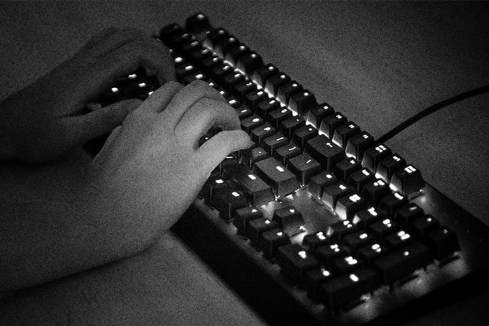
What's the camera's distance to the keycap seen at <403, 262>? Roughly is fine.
605 millimetres.

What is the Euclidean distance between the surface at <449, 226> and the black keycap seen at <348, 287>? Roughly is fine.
81 millimetres.

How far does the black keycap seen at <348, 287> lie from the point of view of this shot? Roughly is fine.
595 millimetres.

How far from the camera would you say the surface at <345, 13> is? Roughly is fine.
852 millimetres.

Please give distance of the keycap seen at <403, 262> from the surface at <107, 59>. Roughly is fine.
263 millimetres.

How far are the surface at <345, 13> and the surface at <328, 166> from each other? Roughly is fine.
215 millimetres.

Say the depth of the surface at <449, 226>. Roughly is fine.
637 millimetres.

